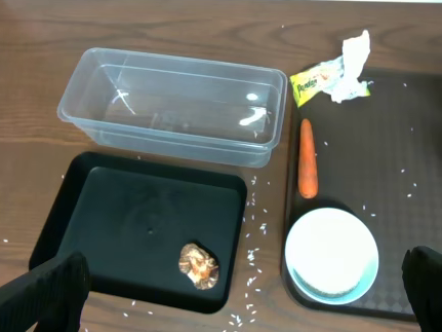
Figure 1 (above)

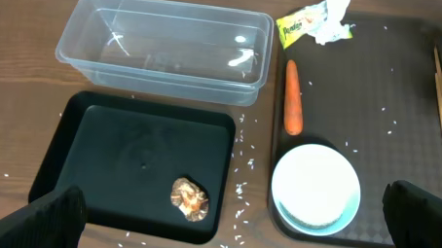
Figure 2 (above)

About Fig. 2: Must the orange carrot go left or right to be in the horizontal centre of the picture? left
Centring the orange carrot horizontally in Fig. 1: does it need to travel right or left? left
